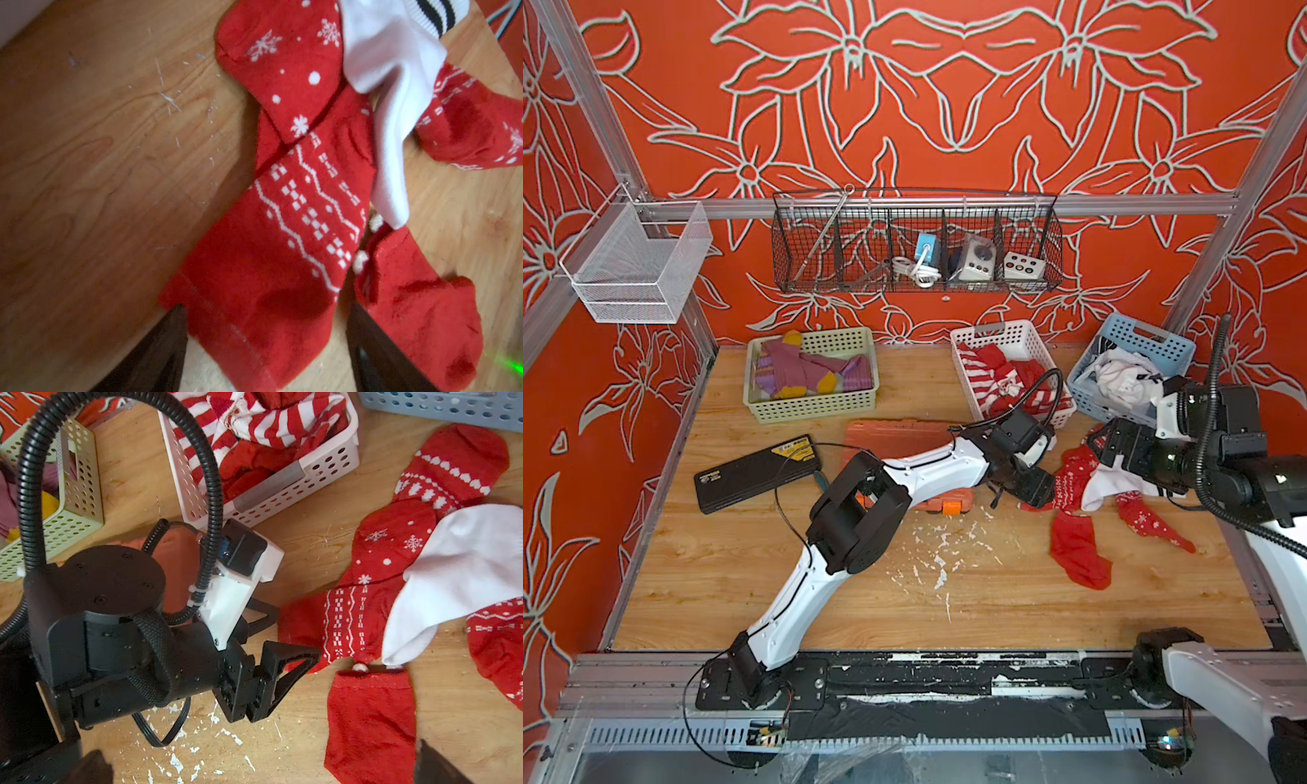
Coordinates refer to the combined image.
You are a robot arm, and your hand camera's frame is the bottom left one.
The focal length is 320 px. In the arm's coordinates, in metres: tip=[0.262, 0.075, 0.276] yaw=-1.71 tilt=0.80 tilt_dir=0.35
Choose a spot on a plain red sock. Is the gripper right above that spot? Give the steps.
Plain red sock: at (372, 750)
Going straight down, the gripper lands at: (373, 694)
Gap right in the image ~ -0.002 m
Gap up in the image ~ -0.048 m
Image right, in the arm's axes = (cos(yaw), sin(yaw)) = (cos(-1.71), sin(-1.71)) = (-0.139, -0.990)
Image up, in the arm's axes = (-sin(yaw), cos(yaw)) = (0.990, -0.139)
Move = gap right * image right + gap up * image up = -0.002 * (-0.139, -0.990) + (-0.048) * (0.990, -0.139) = (-0.047, 0.009) m
New position = tip + move = (0.262, 0.075) + (-0.047, 0.009) = (0.215, 0.084) m
Distance to move = sqrt((-0.047)**2 + 0.009**2) = 0.048 m
Lined up (within 0.02 m)? 0.048 >= 0.02, so no
